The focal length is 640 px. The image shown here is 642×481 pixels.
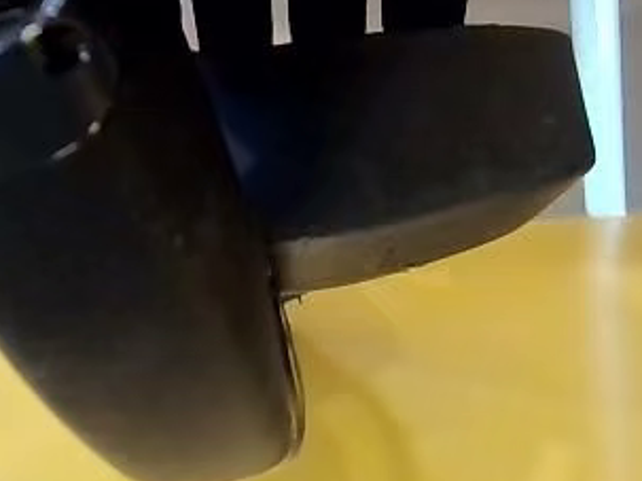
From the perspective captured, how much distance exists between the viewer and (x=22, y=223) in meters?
0.06

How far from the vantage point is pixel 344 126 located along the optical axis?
8.5 centimetres

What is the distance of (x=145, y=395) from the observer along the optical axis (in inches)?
2.86

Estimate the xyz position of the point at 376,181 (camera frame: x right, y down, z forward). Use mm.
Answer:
(7, -8, 84)

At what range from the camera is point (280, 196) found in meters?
0.08

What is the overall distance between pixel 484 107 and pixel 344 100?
0.02 m

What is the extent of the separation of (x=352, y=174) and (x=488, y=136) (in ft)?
0.07

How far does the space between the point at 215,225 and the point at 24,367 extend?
2.6 centimetres

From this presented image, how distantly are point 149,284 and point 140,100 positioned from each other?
0.75 inches

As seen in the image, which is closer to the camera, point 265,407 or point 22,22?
point 22,22

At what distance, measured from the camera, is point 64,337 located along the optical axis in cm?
6.6

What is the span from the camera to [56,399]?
0.07 meters

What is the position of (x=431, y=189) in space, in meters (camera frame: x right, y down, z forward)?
(0.014, -0.007, 0.086)

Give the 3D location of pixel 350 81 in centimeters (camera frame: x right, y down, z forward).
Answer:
(0.4, -2.2, 8.8)

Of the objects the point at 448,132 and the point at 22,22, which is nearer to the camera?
the point at 22,22

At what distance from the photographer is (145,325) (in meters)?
0.07

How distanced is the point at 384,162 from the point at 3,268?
4.8cm

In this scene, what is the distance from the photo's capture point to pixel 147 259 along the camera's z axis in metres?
0.06

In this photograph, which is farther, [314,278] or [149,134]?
[314,278]

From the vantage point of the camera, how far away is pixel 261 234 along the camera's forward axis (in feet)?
0.26
